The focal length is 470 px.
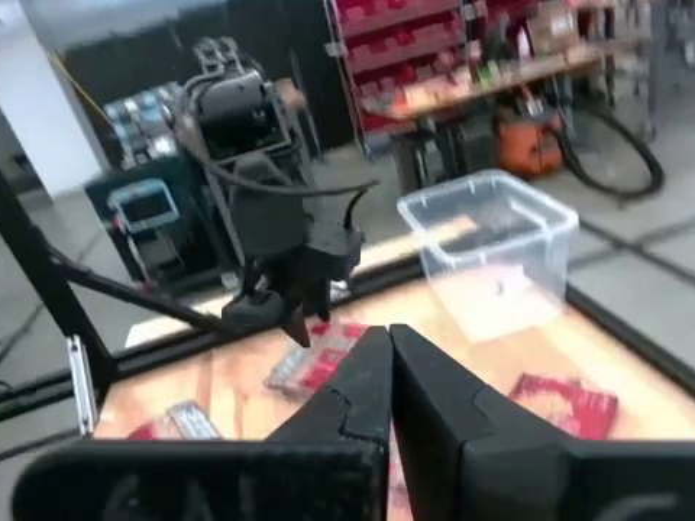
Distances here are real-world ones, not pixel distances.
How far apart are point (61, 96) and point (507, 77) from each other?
4.20 m

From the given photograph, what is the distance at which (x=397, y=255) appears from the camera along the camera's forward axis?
0.90 meters

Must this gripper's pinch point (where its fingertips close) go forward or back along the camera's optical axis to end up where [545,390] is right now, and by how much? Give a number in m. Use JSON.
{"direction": "forward", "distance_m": 0.421}

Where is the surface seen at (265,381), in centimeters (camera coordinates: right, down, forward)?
(-11.9, 17.5, 67.3)

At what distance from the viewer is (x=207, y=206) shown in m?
2.83

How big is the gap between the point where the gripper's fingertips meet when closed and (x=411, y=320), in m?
0.63

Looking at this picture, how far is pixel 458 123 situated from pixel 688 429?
9.722 ft

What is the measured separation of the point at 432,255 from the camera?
0.67 meters

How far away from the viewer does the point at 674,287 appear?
6.368 feet

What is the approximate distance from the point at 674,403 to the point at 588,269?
1.89 meters

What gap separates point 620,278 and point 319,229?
2.05 m

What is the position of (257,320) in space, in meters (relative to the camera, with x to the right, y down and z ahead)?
(-0.083, 0.055, 0.427)

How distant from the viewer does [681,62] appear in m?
3.45

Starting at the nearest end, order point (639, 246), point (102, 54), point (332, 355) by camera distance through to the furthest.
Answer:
point (332, 355), point (639, 246), point (102, 54)

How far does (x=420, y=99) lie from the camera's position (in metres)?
3.20

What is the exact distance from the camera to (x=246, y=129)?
16.21 inches

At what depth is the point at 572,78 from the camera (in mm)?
3607

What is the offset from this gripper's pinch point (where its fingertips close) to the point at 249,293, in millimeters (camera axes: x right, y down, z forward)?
(-103, 12, 340)

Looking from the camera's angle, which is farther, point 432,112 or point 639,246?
point 432,112

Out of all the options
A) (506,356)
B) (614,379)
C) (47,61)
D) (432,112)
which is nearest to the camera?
(614,379)

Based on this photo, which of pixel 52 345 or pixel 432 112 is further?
pixel 432 112

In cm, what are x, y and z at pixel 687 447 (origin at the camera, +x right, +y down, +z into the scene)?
(2.5, 1.4, 3.5)

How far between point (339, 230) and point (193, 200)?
97.28 inches

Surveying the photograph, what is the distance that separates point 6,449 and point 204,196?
1.59 metres

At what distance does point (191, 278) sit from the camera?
2947 millimetres

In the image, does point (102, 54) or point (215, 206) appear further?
point (102, 54)

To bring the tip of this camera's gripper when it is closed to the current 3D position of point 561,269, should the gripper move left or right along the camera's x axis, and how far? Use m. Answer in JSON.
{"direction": "right", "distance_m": 0.269}
